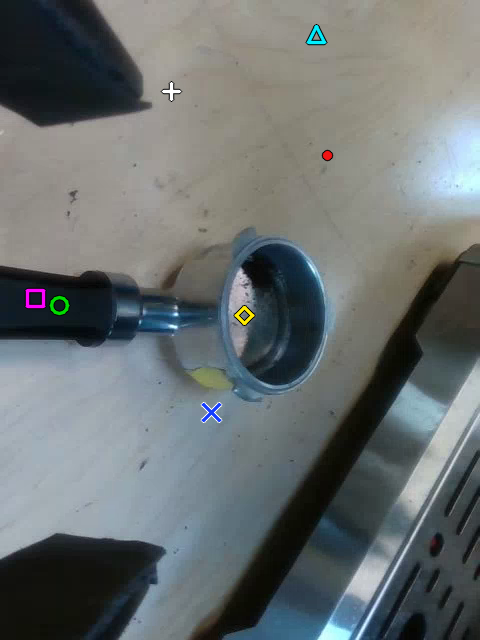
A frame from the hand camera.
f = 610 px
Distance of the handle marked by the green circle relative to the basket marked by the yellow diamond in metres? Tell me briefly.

0.08 m

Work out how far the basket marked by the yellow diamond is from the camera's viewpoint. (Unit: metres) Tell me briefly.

0.25 m, roughly.

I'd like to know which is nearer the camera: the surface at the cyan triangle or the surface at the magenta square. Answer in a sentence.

It's the surface at the magenta square.

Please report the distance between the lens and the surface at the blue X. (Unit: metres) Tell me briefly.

Around 0.26 m.

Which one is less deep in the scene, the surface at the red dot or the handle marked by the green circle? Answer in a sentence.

The nearer one is the handle marked by the green circle.

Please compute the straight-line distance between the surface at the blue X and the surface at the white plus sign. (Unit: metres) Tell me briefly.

About 0.13 m apart.

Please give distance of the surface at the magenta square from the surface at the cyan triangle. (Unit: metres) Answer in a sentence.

I get 0.19 m.

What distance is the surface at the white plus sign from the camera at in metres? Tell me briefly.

Around 0.24 m.

